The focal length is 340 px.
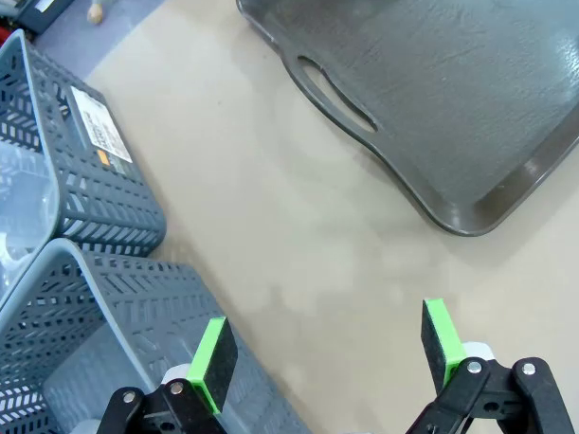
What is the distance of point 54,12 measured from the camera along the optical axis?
1.756 m

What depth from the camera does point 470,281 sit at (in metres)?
0.219

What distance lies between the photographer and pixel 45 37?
5.927ft

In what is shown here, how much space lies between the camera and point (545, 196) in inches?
8.25

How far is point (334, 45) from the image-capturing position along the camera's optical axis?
258 millimetres

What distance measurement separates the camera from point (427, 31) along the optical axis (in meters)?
0.239

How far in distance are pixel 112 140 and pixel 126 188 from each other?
5.9cm

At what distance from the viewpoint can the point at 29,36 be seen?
5.916ft

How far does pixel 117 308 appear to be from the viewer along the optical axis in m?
0.145

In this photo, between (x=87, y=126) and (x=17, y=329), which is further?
(x=87, y=126)

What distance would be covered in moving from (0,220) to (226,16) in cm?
27.1

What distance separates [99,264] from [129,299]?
2.4 centimetres

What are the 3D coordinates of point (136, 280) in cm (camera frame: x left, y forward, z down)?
(8.7, 18.1, 3.6)

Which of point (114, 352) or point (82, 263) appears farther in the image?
point (114, 352)

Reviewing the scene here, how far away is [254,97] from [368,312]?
193mm

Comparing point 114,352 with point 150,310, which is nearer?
point 150,310

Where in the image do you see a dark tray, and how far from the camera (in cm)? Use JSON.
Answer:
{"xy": [462, 225], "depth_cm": 20.1}

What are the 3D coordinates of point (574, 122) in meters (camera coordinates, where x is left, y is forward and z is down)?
(-0.219, 0.192, -0.074)
